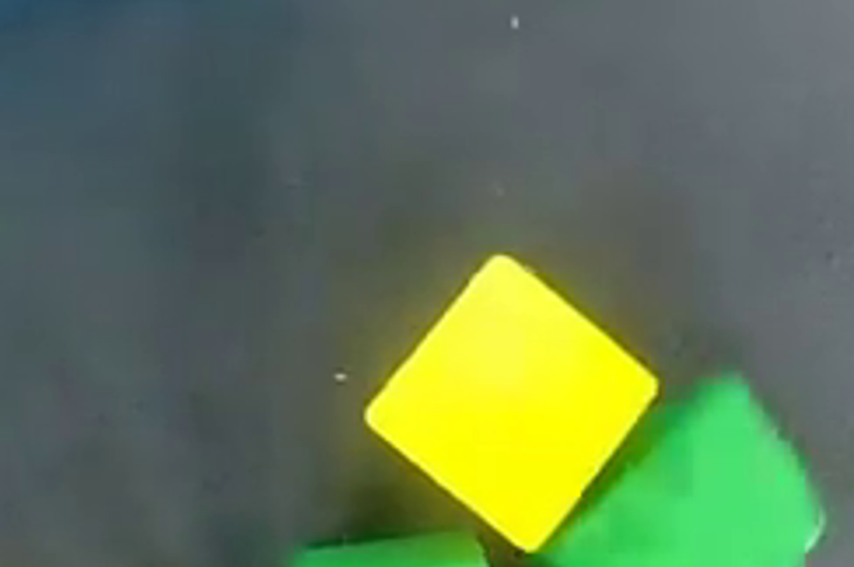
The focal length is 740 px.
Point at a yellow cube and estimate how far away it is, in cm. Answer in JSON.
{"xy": [512, 400], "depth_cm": 9.5}
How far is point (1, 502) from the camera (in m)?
0.120
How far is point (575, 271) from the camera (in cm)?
12.5
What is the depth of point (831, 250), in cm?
12.5
